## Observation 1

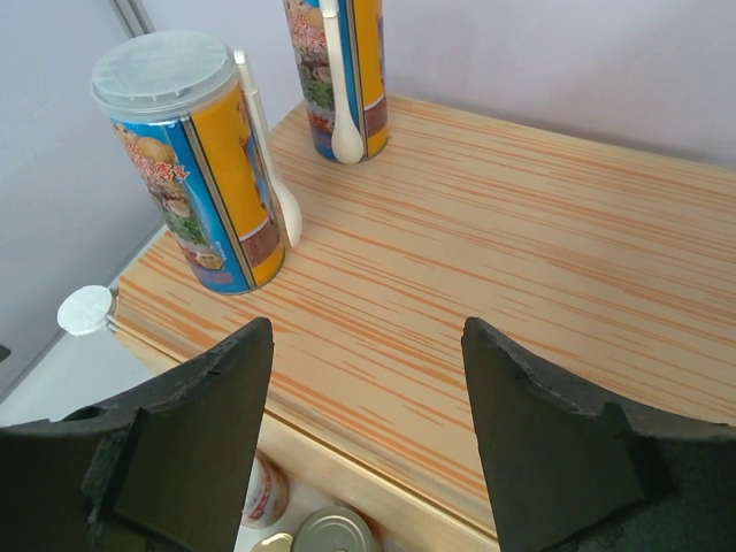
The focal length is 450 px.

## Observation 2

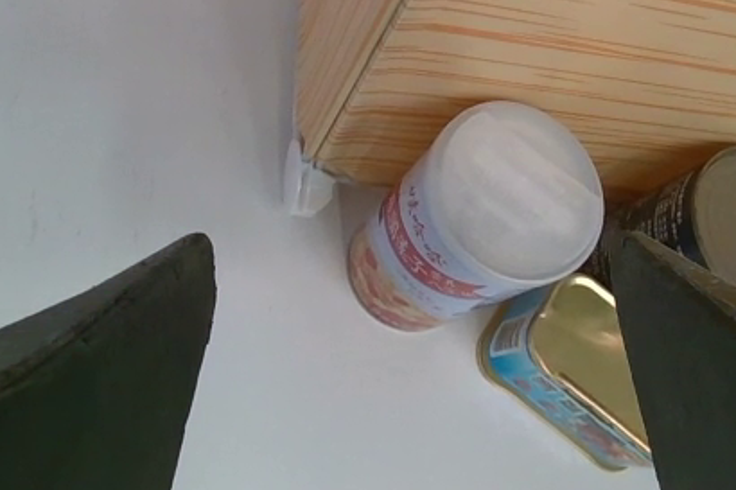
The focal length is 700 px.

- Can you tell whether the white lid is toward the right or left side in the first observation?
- left
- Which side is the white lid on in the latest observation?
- right
